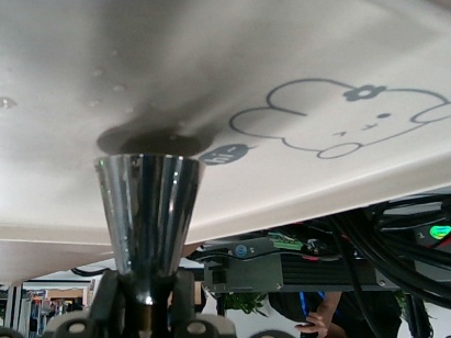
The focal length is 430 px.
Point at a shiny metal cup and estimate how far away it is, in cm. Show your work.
Location: (149, 190)
Opposite edges: (149, 155), (149, 304)
Size in pixels = 304 - 155 = 149 px
Real size ≈ 4.7 cm
Depth = focal length · real size / size in pixels = 430 · 4.7 / 149 = 13.6 cm
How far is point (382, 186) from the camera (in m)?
0.188
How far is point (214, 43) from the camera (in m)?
0.094
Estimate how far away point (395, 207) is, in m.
0.304
